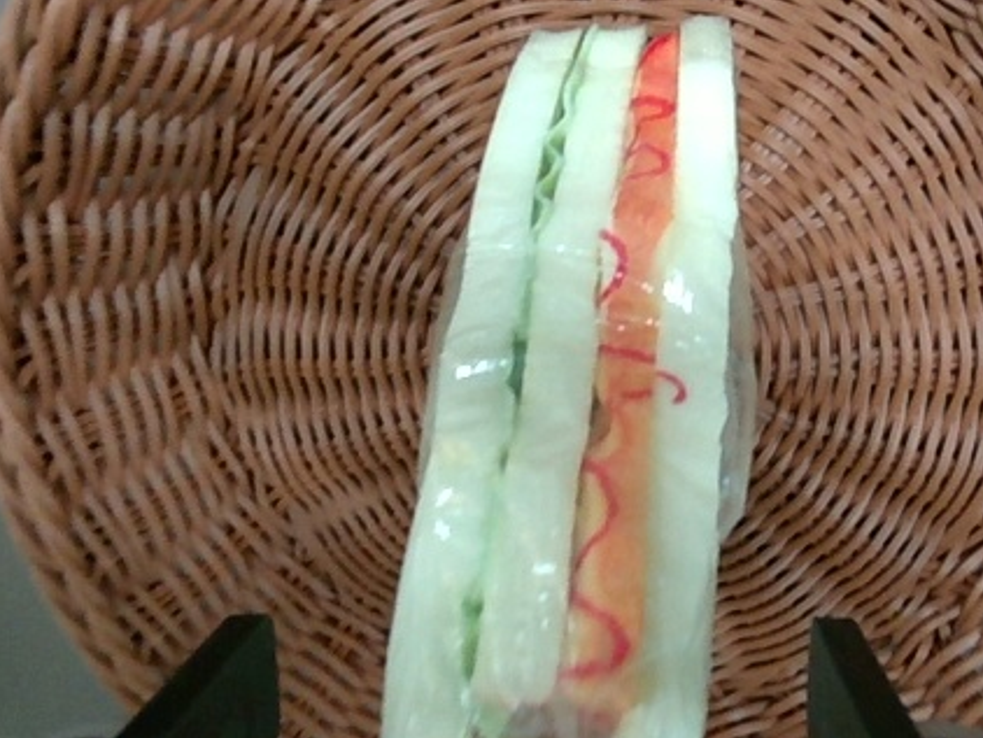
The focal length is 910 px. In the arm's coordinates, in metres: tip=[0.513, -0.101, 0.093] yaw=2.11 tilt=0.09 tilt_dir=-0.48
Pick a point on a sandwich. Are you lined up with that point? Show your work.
Sandwich: pixel (576, 448)
Going straight down, the gripper lands at: (549, 631)
Error right in the image ≈ 0.007 m
Error up in the image ≈ 0.039 m
Image right, in the arm's axes = (cos(yaw), sin(yaw)) = (cos(2.11), sin(2.11)) = (-0.513, 0.858)
Image up, in the arm's axes = (-sin(yaw), cos(yaw)) = (-0.858, -0.513)
Move = error right · image right + error up · image up = 0.007 · (-0.513, 0.858) + 0.039 · (-0.858, -0.513) = (-0.037, -0.014) m
New position = tip + move = (0.513, -0.101) + (-0.037, -0.014) = (0.476, -0.115) m
Distance to move = √((-0.037)² + (-0.014)²) = 0.040 m
Lined up (within 0.02 m)? 0.040 ≥ 0.02, so no
